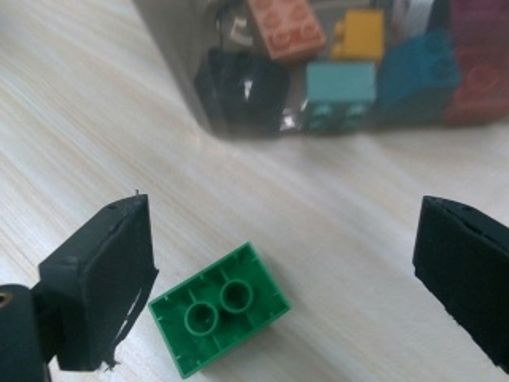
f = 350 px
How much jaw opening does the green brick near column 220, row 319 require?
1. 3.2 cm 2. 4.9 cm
1.
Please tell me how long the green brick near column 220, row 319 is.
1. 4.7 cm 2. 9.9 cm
1.
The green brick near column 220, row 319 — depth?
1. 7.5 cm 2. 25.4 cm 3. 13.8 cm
3.
